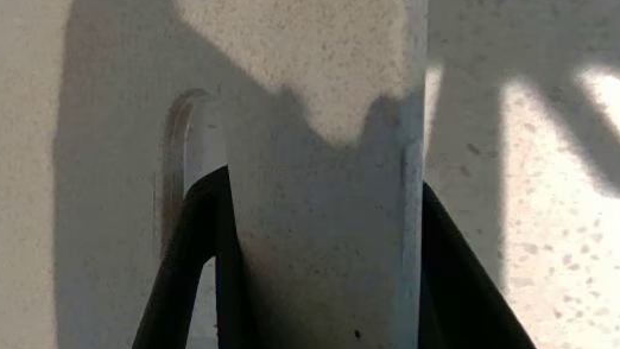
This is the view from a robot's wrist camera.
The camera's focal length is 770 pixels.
Q: Point x=576, y=322 — depth? (in millimeters) Roughly is fine. Write numbers in words.
A: two hundred seventy millimetres
Q: Point x=552, y=233 — depth? (in millimeters) Roughly is fine. Write numbers in words.
A: two hundred sixty-six millimetres
Q: How far is point x=576, y=322 to point x=511, y=234? (in millimeters) Roughly is fine. Write numbers in words.
A: thirty-seven millimetres
Q: I'd like the distance from the camera to point x=573, y=11. (in millimeters) Roughly is fine. Write numbers in words.
A: two hundred forty-five millimetres
Q: depth of point x=472, y=1
(in millimeters) Roughly is fine. Write numbers in words.
A: two hundred fifty-five millimetres
Q: How far is point x=472, y=1 away from point x=573, y=11? (in millimeters) Roughly is fine. Write numbers in words.
A: thirty-one millimetres
Q: Compute the depth of point x=511, y=234 in camera coordinates. (in millimeters) Roughly is fine. Write numbers in words.
A: two hundred seventy-one millimetres
